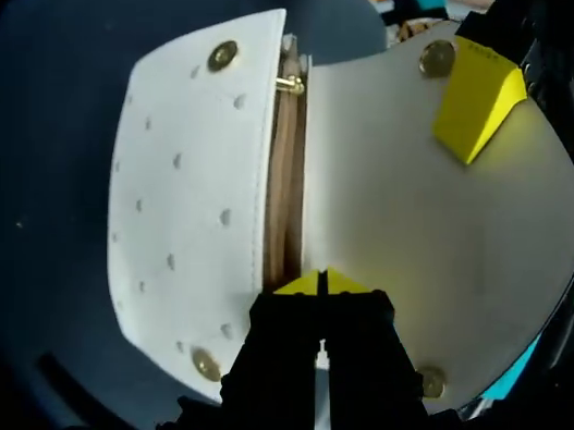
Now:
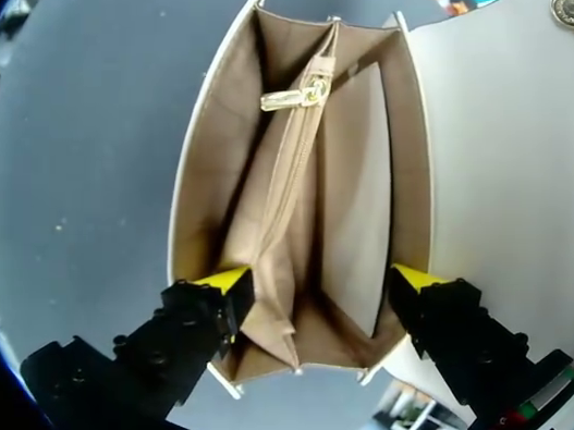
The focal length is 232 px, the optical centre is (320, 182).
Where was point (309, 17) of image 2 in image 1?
hidden
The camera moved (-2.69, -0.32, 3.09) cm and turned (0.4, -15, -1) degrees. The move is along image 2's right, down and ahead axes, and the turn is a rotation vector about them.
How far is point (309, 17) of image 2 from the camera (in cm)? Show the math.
Match in image 1: hidden, so can't triangulate
Estimated depth: about 20.4 cm
